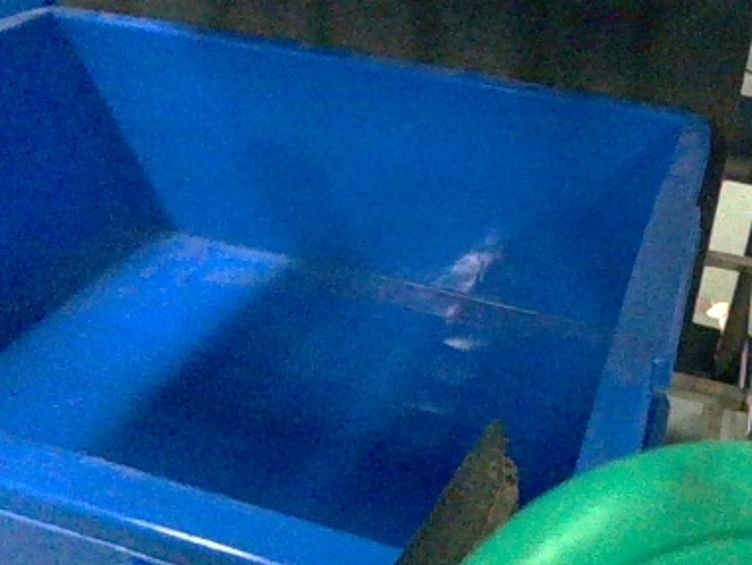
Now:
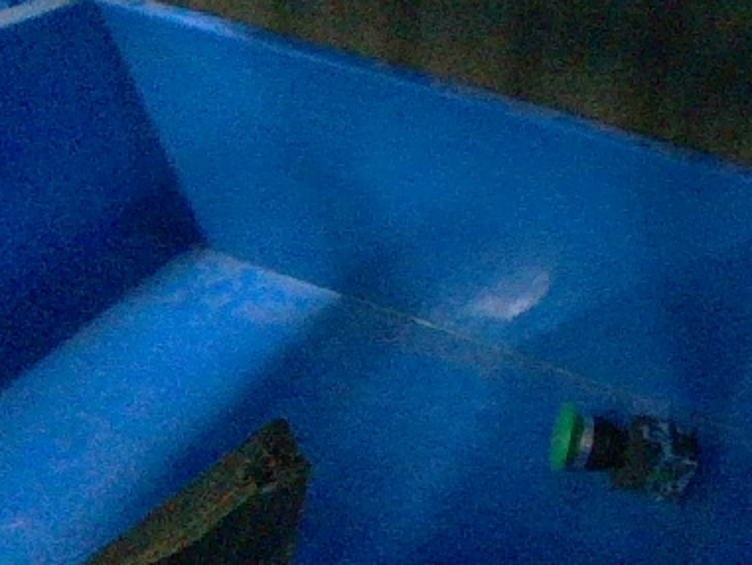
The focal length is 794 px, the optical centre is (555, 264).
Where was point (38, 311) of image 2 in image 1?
[28, 291]
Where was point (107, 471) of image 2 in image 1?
[98, 410]
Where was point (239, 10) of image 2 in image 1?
[180, 11]
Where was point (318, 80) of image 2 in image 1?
[252, 62]
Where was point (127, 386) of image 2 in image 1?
[111, 344]
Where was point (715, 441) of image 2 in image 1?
hidden
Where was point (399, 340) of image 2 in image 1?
[350, 289]
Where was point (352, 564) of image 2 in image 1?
[313, 464]
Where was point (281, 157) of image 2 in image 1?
[229, 136]
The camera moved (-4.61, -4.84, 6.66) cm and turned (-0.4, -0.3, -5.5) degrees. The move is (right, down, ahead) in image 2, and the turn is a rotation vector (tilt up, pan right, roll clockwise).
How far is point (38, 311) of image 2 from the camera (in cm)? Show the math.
Match in image 1: (28, 291)
Lens distortion: small
With the camera's turn undone = (28, 291) rotated by (0.4, 0.3, 5.5) degrees = (34, 235)
Parallax in y = 235 - 311 = -76 px
Pixels from centre = 235 - 264 = -29 px
Depth = (focal length · move down - pixels from centre · move ahead) / parallax = (794 · (-4.84) - (-29) · 6.66) / (-76) = (-3842.96 - (-193.14)) / (-76) = -3649.82 / (-76) = 48.0 cm
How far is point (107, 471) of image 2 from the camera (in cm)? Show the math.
Match in image 1: (98, 410)
Lens distortion: small
With the camera's turn undone = (98, 410) rotated by (0.4, 0.3, 5.5) degrees = (92, 360)
Parallax in y = 360 - 471 = -111 px
Pixels from centre = 360 - 264 = 96 px
Depth = (focal length · move down - pixels from centre · move ahead) / parallax = (794 · (-4.84) - 96 · 6.66) / (-111) = (-3842.96 - 639.36) / (-111) = -4482.32 / (-111) = 40.4 cm
